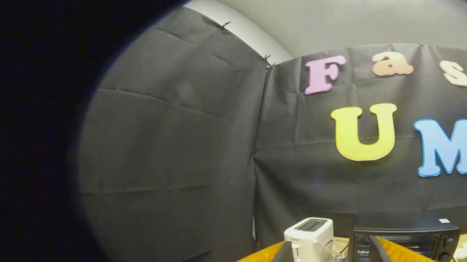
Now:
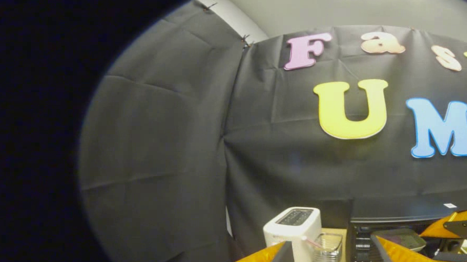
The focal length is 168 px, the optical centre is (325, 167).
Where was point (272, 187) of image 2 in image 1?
[294, 200]
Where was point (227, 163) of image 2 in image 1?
[256, 178]
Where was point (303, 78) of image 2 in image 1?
[322, 103]
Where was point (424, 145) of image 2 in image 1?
[430, 165]
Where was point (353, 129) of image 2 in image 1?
[365, 152]
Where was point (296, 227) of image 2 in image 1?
[310, 232]
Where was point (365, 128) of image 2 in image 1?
[376, 150]
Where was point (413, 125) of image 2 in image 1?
[420, 146]
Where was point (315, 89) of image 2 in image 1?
[333, 114]
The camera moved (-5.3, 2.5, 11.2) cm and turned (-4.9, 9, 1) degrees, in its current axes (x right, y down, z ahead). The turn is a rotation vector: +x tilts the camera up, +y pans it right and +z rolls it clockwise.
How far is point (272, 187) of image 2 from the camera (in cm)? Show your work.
Match in image 1: (294, 200)
Lens distortion: too large to triangulate
Depth ≈ 78.9 cm
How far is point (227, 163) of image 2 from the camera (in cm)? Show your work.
Match in image 1: (256, 178)
Lens distortion: too large to triangulate
Depth ≈ 76.1 cm
